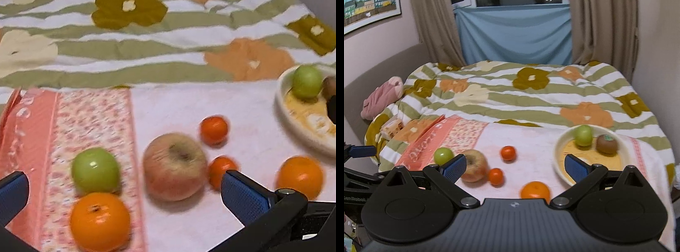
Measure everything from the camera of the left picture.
Operator: How far is the big reddish apple seen at (174, 167) from me, looking through this camera? Tell me briefly.
Robot: The big reddish apple seen at (174, 167) appears at a camera distance of 290 millimeters.
Operator: Do you know how wide the big reddish apple seen at (174, 167) is? Tell me briefly.
Robot: Edge to edge, the big reddish apple seen at (174, 167) spans 67 millimeters.
